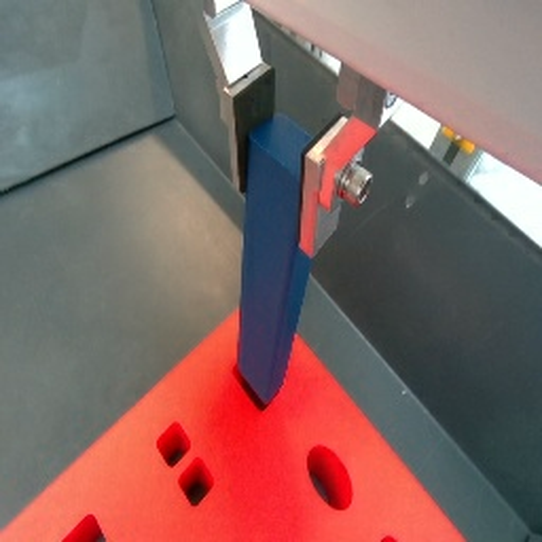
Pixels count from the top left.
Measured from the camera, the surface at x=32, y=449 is 25 centimetres away.
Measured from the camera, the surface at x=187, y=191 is 41 centimetres away.
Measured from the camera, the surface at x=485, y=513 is 29 centimetres away.
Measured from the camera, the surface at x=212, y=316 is 34 centimetres away.
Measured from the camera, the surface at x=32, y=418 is 26 centimetres away.
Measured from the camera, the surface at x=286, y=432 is 24 centimetres away.
